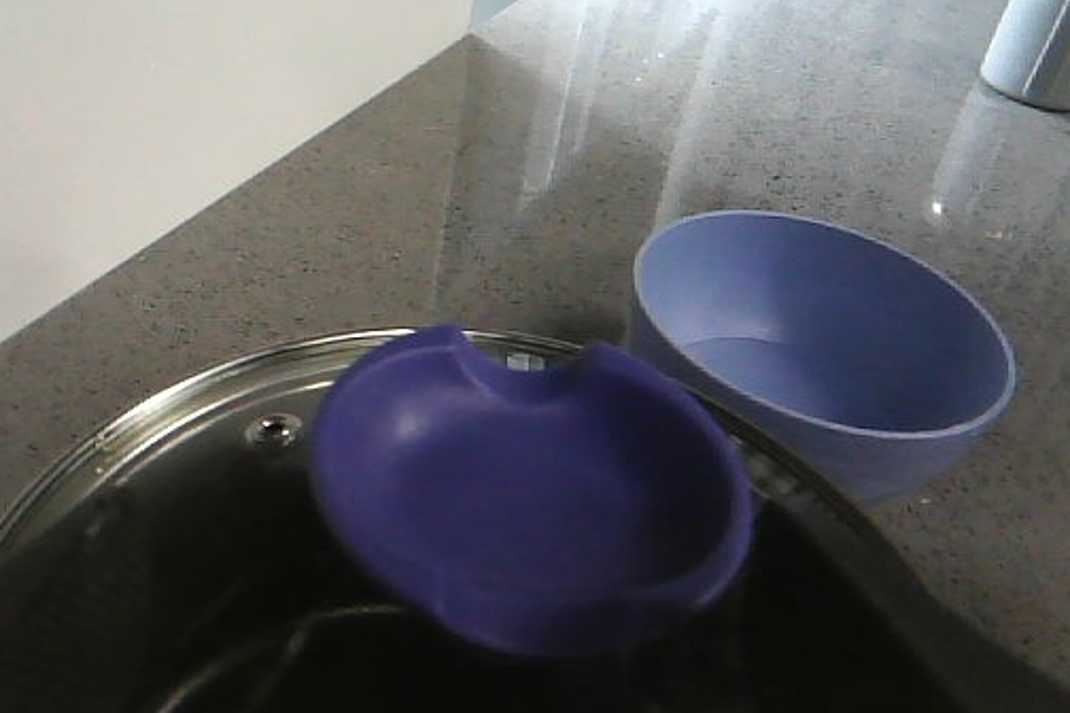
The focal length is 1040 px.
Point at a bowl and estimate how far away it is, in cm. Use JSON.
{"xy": [829, 346], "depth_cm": 49.1}
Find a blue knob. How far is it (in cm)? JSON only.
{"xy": [531, 480], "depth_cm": 15.4}
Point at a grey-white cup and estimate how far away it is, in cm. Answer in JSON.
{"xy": [1062, 5], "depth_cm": 78.1}
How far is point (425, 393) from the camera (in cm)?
16.1
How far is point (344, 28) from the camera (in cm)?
62.2
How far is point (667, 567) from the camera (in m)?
0.143
